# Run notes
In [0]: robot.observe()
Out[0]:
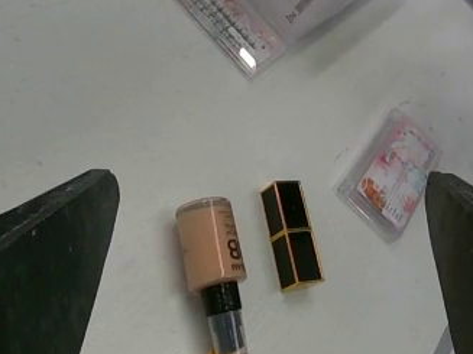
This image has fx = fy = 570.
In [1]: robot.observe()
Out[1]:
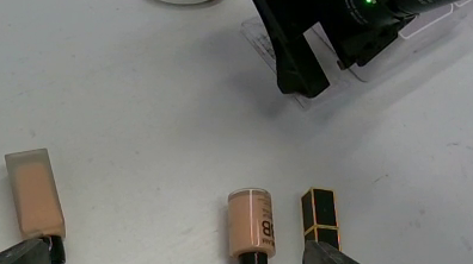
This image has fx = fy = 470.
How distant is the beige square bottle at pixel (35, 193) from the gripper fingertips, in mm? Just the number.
221

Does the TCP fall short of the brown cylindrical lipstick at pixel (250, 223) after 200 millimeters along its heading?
no

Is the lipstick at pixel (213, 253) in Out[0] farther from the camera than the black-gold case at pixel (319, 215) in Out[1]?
no

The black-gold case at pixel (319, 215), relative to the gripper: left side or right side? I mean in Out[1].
right

